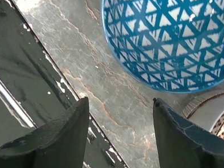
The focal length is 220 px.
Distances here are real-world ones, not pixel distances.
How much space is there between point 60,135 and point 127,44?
0.110 meters

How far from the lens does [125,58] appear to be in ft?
0.516

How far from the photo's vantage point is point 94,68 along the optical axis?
0.835 feet

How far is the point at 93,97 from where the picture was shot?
0.864 ft

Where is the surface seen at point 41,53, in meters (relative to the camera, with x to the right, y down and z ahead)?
(-0.077, -0.033, 0.244)

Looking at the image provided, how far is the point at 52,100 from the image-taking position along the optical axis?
0.258 meters

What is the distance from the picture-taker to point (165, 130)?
10.4 cm

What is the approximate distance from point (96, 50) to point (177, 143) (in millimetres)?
181

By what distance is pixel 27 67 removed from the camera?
245 millimetres

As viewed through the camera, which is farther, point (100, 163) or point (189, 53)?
point (100, 163)

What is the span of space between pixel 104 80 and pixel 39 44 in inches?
3.22

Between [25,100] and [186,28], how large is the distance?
0.187 metres

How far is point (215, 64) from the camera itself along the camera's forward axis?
169 millimetres

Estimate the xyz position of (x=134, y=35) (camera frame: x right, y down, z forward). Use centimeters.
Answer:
(1.9, -4.1, 18.7)

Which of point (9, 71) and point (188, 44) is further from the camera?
point (9, 71)

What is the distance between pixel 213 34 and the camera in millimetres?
184

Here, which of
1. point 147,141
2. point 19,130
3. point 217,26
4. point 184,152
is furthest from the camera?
point 147,141
